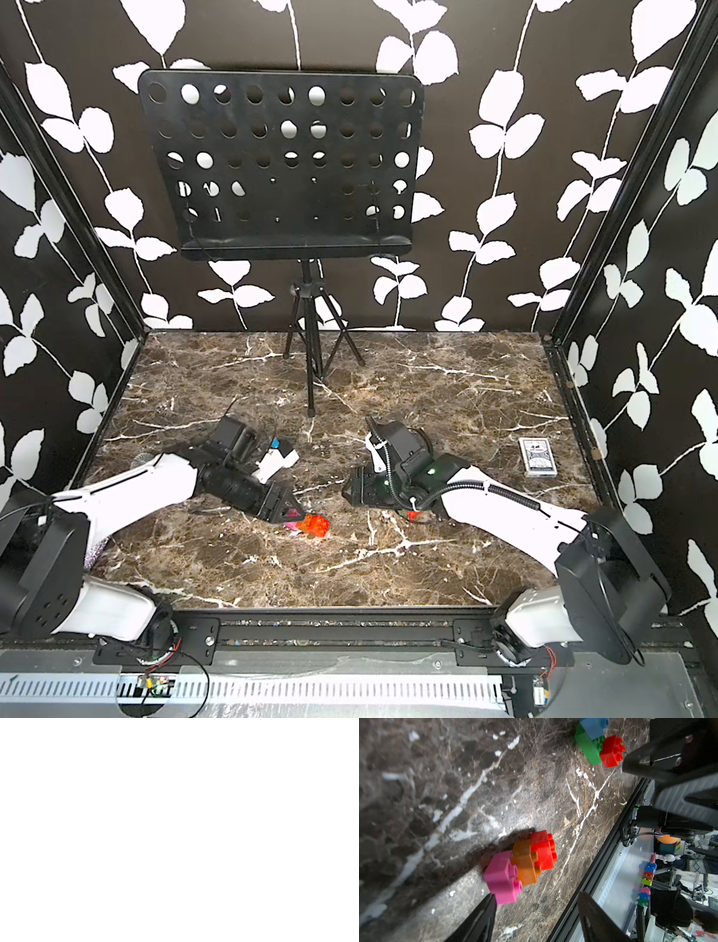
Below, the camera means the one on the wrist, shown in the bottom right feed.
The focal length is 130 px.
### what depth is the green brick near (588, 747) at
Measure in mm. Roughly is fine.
197

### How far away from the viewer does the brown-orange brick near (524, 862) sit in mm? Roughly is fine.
117

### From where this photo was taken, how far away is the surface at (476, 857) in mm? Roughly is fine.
119

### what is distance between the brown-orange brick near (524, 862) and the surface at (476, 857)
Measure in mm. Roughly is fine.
46

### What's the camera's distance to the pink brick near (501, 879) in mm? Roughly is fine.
103

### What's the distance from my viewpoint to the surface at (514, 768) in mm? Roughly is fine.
134

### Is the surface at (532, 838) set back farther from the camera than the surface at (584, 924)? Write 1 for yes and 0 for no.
1

